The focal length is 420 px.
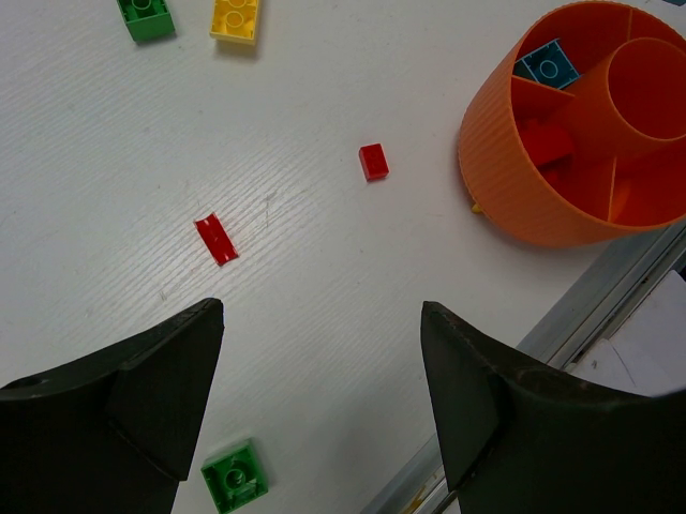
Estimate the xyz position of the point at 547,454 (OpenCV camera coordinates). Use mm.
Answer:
(30, 28, 60)

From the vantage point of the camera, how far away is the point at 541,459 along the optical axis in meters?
0.06

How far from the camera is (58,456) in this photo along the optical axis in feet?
0.21

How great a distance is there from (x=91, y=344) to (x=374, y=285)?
0.646ft

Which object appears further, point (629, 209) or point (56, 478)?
point (629, 209)

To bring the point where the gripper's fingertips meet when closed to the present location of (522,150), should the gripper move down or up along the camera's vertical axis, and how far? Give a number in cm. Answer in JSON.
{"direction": "up", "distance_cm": 8.0}

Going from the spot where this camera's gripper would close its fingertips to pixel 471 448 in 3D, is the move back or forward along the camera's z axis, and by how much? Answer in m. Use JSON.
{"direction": "back", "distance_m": 0.057}

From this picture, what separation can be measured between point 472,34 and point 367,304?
0.25 m

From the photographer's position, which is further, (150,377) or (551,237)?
(551,237)

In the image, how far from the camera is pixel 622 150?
23.7 cm

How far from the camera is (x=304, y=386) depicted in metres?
0.29

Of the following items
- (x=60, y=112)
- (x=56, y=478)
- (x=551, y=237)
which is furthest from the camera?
(x=60, y=112)

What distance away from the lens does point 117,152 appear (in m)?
0.30

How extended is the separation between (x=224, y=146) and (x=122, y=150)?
0.07 meters

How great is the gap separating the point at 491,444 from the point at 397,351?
228mm

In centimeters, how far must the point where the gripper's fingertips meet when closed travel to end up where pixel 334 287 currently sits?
15.7

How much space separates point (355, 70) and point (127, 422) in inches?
12.48

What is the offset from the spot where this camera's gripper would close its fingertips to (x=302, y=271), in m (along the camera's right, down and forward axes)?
(-0.018, -0.009, 0.155)

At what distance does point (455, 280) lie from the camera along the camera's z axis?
0.32 metres

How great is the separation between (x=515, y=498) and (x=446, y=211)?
272 mm

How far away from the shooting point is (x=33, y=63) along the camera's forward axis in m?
0.30

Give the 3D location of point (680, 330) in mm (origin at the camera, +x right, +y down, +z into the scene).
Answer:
(280, 56, 338)

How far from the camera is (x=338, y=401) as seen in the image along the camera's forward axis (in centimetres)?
29.5

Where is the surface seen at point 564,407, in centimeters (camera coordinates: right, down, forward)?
(3.0, 1.9, 5.5)

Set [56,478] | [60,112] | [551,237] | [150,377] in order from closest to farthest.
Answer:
[56,478], [150,377], [551,237], [60,112]

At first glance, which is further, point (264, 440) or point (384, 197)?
point (384, 197)

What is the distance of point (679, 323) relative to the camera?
33.9cm
